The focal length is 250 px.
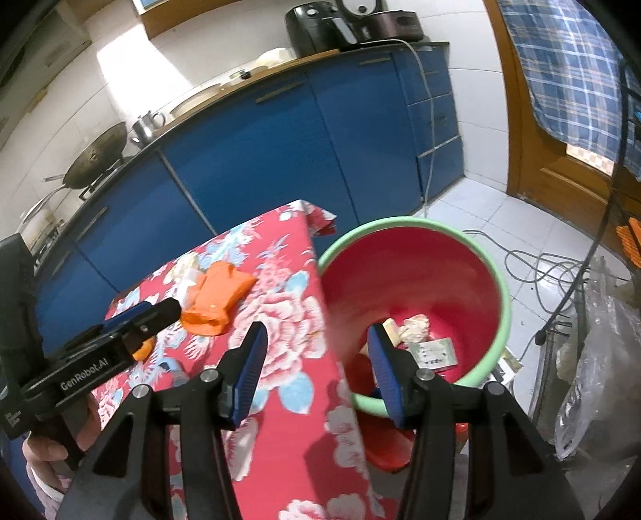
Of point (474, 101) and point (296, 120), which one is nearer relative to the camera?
point (296, 120)

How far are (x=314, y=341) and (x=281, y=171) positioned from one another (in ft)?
2.003

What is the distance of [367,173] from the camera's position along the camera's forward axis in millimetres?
859

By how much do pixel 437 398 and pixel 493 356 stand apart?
0.522 feet

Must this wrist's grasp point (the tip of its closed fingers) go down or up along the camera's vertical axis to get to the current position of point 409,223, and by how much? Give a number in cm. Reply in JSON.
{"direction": "up", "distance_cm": 9.4}

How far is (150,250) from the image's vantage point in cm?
60.7

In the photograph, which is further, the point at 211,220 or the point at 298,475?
the point at 211,220

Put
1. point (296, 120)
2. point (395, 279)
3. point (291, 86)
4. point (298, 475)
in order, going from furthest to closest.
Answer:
point (296, 120)
point (291, 86)
point (395, 279)
point (298, 475)

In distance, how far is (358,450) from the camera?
14.2cm

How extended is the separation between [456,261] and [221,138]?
62.3cm

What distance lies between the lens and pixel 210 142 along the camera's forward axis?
21.89 inches

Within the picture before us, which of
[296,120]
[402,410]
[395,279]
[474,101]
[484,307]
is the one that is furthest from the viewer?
[474,101]

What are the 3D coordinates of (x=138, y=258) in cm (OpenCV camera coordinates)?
(-54.1, -2.2, 59.3)

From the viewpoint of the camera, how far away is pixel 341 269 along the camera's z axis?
1.144 feet

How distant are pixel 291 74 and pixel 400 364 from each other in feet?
2.485

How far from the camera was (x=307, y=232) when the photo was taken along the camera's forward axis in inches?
13.73

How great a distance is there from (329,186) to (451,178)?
2.491 ft

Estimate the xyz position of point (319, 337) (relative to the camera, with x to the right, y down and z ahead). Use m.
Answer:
(0.001, 0.066, 0.221)

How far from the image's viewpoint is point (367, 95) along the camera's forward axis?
69.2 cm

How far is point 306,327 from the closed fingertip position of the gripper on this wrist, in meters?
0.109

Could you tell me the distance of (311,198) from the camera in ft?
2.636

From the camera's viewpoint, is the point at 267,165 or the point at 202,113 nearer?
the point at 202,113

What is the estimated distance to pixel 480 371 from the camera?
162 mm

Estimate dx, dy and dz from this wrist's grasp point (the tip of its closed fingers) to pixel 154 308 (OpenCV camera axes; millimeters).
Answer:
(-117, -6, 16)

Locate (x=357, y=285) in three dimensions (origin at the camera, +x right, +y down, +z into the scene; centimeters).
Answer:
(6.1, 3.1, 38.6)

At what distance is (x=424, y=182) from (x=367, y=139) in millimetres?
400

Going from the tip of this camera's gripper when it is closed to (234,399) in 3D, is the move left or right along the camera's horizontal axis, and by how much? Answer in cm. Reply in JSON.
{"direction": "left", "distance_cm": 2.8}
